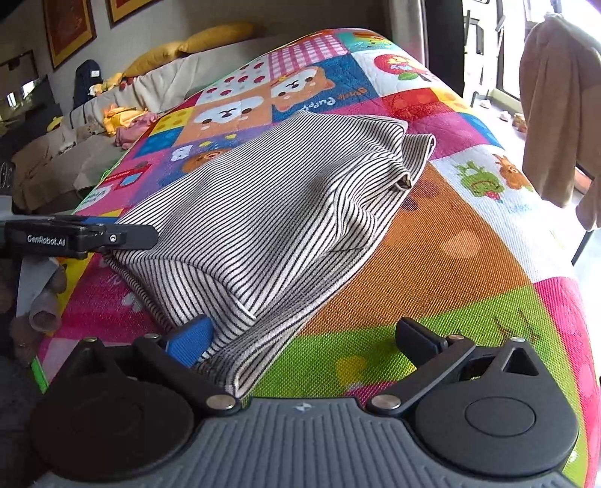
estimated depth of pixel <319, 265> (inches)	6.7
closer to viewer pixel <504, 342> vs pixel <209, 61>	pixel <504, 342>
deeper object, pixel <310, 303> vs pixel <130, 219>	pixel <130, 219>
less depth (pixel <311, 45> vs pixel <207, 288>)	pixel <207, 288>
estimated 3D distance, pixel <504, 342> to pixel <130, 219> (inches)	11.0
